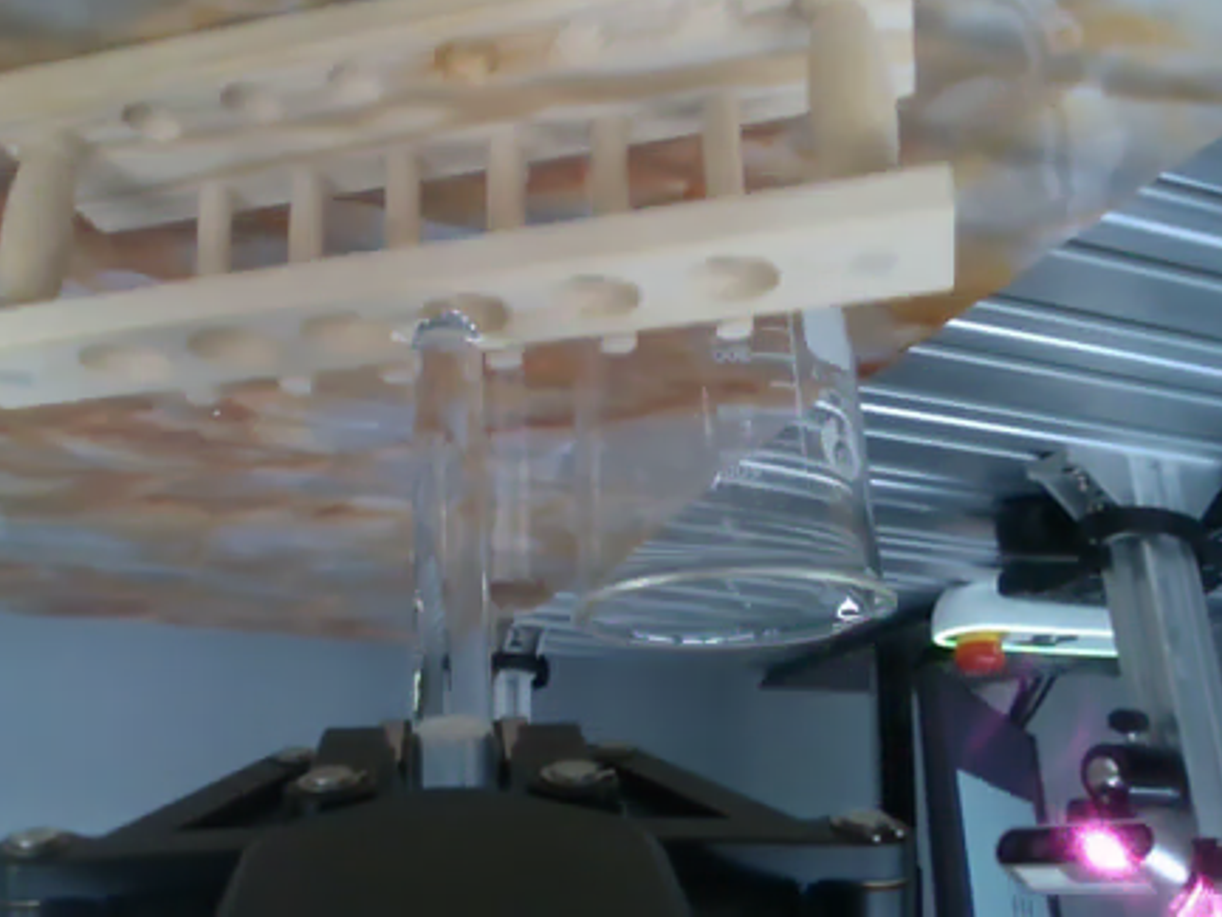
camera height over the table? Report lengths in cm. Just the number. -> 21.1
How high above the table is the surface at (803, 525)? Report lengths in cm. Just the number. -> 10.6
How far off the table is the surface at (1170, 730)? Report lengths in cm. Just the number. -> 12.3
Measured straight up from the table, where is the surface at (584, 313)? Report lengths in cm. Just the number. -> 8.2
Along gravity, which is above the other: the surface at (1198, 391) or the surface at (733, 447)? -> surface at (733, 447)
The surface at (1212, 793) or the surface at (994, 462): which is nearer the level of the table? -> surface at (994, 462)
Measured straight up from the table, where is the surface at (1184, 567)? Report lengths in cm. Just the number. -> 4.9
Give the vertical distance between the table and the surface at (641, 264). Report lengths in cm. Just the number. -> 8.3
